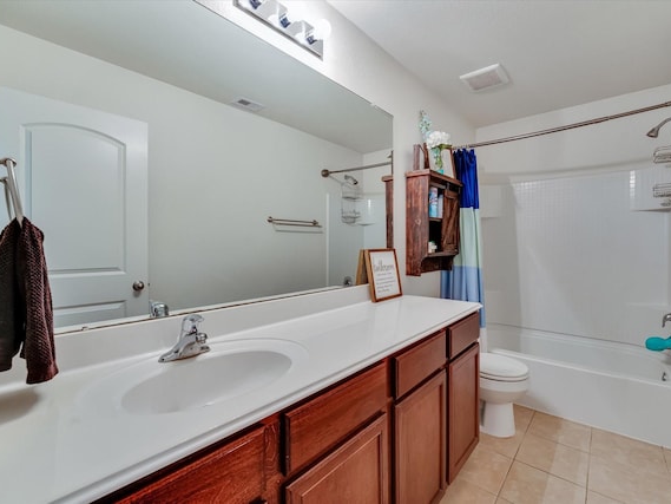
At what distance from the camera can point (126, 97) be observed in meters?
0.97

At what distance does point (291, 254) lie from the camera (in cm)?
143

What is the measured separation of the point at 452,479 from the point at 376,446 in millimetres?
762

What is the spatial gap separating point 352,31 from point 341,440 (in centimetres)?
189

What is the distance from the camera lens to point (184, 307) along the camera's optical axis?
109cm

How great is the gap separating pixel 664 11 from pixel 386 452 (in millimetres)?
2407

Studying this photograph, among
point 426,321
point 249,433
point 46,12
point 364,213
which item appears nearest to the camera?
point 249,433

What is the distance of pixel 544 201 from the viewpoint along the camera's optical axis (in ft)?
9.12

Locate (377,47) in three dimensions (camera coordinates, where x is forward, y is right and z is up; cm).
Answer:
(188, 26, 121)

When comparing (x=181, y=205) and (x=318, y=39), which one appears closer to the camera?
(x=181, y=205)

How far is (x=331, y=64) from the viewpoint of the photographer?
1.59 m

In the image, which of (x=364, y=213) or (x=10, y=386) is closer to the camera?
(x=10, y=386)

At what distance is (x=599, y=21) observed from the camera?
5.31 feet

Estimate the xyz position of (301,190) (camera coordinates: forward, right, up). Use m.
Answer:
(1.46, -0.15, 0.28)

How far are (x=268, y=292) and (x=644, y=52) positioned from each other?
2587 millimetres

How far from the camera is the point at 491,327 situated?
2.99 m

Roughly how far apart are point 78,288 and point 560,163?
3.33 m

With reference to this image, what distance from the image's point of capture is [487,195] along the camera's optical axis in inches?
120

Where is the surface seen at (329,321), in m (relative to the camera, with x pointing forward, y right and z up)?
(1.38, -0.02, -0.30)

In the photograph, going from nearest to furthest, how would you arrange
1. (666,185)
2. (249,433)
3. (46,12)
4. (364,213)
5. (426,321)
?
(249,433), (46,12), (426,321), (364,213), (666,185)

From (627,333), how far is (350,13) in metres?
2.97

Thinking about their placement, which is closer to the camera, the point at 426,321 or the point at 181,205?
the point at 181,205

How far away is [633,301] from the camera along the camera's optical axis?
7.83 ft
